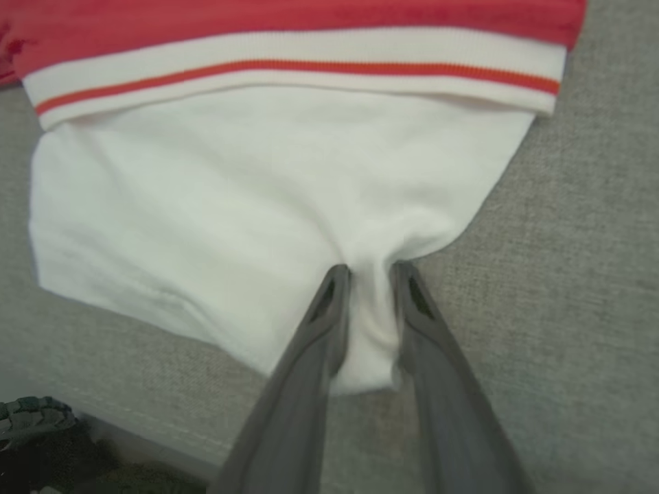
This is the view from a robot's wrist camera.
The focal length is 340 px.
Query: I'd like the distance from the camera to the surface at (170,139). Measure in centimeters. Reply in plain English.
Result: The surface at (170,139) sits about 10.9 cm away.
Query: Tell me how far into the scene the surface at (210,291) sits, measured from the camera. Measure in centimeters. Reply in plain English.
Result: Roughly 10.4 cm from the viewpoint.
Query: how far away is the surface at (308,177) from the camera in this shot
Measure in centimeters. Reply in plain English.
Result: 9.7 cm or so.
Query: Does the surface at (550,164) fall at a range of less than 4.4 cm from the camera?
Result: No
